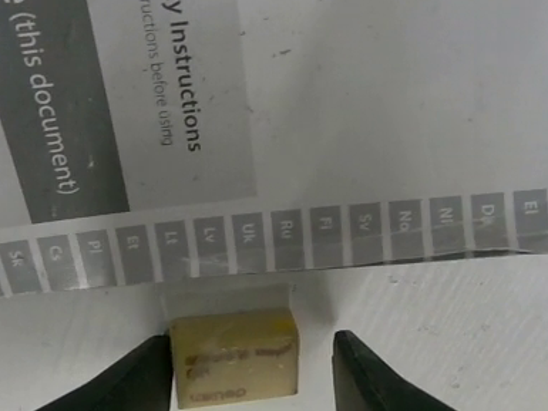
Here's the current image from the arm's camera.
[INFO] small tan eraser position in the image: [235, 359]
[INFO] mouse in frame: no
